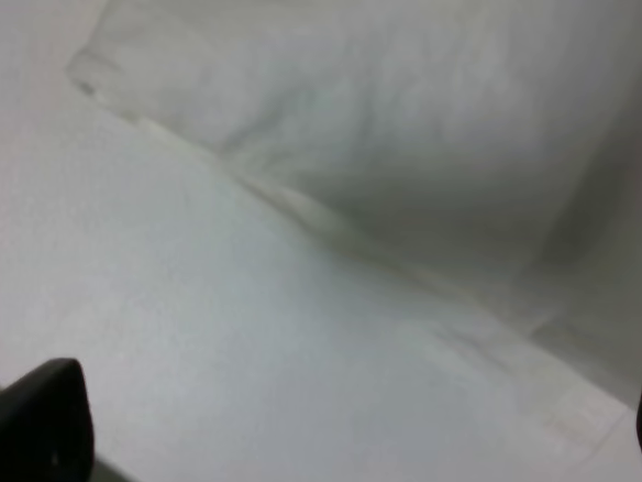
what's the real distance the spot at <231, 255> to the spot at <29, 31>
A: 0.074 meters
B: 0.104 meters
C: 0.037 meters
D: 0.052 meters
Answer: B
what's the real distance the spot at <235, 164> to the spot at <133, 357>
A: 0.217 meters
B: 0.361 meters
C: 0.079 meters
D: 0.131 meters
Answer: C
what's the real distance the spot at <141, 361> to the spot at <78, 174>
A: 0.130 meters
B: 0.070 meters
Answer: B
